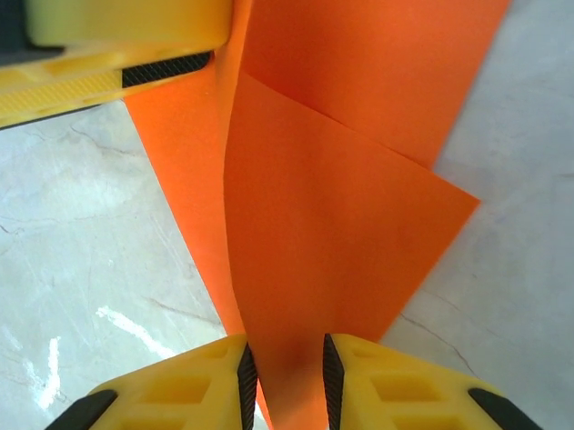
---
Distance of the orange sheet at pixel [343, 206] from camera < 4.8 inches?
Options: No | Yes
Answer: Yes
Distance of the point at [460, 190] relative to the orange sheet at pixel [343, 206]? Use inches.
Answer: 1.0 inches
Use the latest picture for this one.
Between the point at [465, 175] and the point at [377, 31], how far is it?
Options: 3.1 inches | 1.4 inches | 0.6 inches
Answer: 1.4 inches
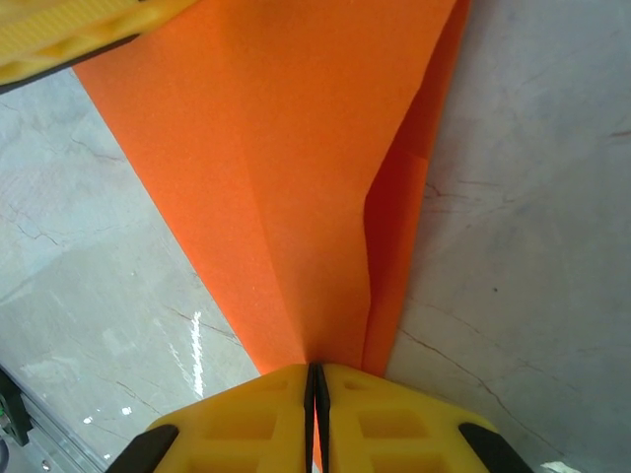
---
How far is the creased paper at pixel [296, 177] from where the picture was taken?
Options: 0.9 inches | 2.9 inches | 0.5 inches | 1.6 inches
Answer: 2.9 inches
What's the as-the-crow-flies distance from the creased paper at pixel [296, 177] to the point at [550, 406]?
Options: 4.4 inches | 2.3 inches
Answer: 2.3 inches
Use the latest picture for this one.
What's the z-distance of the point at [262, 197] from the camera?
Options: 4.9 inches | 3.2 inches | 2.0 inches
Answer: 3.2 inches
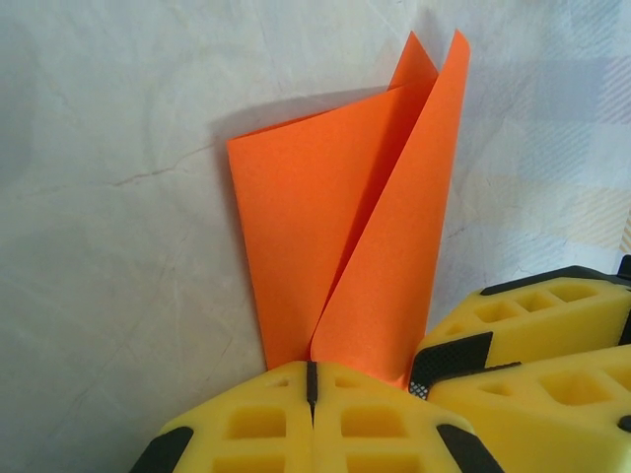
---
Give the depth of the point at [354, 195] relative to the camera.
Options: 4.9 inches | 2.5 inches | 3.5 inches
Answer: 3.5 inches
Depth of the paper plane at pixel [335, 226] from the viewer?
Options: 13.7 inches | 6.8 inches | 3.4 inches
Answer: 3.4 inches
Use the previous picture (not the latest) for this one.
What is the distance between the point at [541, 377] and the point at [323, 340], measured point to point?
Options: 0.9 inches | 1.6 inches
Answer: 1.6 inches
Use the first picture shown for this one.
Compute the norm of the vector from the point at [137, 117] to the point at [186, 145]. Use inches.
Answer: 0.7 inches
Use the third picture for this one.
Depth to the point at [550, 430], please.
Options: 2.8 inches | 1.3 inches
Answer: 2.8 inches
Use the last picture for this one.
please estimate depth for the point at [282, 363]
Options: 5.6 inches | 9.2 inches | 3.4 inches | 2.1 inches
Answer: 3.4 inches
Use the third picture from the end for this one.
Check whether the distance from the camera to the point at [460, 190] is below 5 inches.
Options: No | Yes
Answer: Yes
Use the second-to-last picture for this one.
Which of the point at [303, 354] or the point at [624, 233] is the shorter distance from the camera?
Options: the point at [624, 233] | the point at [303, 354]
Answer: the point at [624, 233]
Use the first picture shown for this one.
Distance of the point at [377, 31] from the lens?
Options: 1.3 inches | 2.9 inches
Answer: 2.9 inches
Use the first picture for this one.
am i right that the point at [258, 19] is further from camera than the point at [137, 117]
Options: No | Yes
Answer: No
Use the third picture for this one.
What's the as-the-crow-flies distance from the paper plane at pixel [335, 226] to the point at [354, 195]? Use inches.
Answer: 0.3 inches
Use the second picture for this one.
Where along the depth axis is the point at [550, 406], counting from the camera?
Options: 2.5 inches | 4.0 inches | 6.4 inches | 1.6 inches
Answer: 2.5 inches
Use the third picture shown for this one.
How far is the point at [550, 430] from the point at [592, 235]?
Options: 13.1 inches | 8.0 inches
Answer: 13.1 inches
